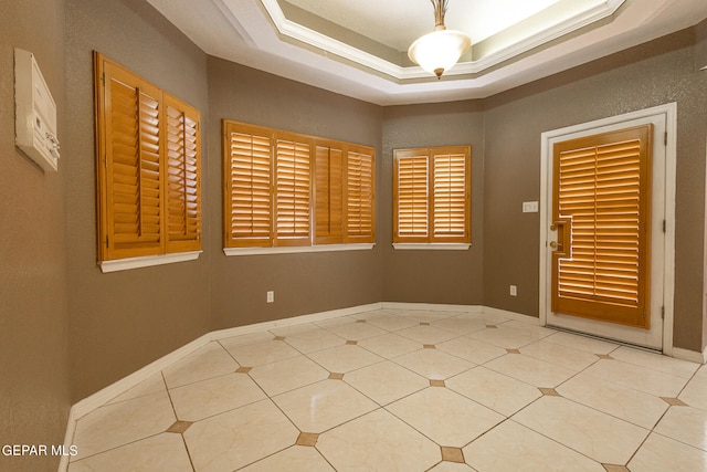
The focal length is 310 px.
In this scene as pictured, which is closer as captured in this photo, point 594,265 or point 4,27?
point 4,27

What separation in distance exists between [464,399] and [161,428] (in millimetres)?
1886

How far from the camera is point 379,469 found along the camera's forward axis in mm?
1510

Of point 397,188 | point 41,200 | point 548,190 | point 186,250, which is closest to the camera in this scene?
point 41,200

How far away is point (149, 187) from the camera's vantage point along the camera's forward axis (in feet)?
7.97

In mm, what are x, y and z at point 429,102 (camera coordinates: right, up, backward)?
(1037, 1832, -4301)

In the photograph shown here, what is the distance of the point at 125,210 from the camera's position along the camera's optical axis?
7.32 ft

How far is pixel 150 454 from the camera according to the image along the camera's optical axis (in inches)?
63.1

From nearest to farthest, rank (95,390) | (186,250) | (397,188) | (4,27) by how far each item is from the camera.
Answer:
(4,27), (95,390), (186,250), (397,188)

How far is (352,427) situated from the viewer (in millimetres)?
1827

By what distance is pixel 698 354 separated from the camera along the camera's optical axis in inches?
105

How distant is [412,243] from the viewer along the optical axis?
439 cm

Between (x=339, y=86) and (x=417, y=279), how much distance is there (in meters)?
2.72

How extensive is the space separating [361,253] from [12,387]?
3.65 meters

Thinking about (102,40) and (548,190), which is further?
(548,190)

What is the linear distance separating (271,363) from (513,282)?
9.99ft

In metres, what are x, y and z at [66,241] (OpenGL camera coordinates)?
(-1.71, -0.03, -1.87)

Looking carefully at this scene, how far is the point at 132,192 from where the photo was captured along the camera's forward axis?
229 cm

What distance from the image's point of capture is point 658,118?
2.84 meters

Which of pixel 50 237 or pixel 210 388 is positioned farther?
pixel 210 388

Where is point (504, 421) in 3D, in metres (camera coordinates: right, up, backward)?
(0.90, -1.11, -1.88)

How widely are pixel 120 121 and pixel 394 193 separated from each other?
10.4 feet

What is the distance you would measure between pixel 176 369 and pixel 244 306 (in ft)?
3.10
